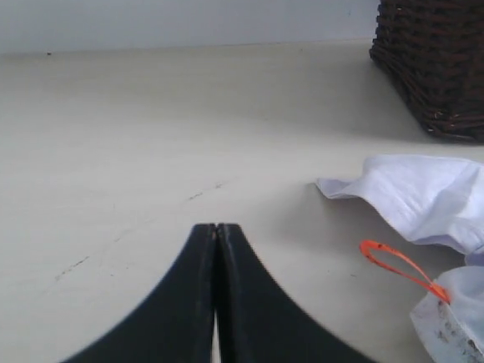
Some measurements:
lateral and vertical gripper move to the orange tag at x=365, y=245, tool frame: right: 11.4 centimetres; down: 11.3 centimetres
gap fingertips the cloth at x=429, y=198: 25.5 centimetres
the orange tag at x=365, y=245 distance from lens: 31.8 centimetres
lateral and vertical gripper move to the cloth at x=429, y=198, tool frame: right: 16.2 centimetres; down: 7.8 centimetres
